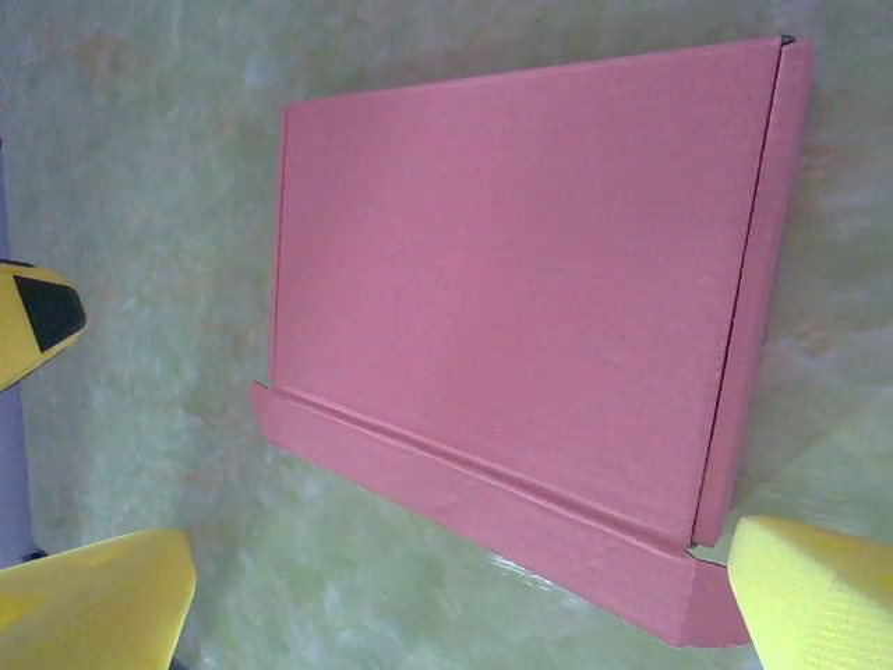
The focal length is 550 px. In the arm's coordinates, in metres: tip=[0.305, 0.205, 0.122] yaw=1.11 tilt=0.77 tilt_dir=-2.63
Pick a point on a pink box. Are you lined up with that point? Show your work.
Pink box: pixel (525, 258)
Going straight down, the gripper lands at: (631, 454)
Gap right in the image ≈ -0.033 m
Gap up in the image ≈ 0.057 m
Image right, in the arm's axes = (cos(yaw), sin(yaw)) = (cos(1.11), sin(1.11)) = (0.445, 0.896)
Image up, in the arm's axes = (-sin(yaw), cos(yaw)) = (-0.896, 0.445)
Move = gap right × image right + gap up × image up = -0.033 × (0.445, 0.896) + 0.057 × (-0.896, 0.445) = (-0.066, -0.004) m
Goal = tip + move = (0.305, 0.205) + (-0.066, -0.004) = (0.239, 0.201) m
Distance to move = √((-0.066)² + (-0.004)²) = 0.066 m
Lined up (within 0.02 m)? 0.066 ≥ 0.02, so no
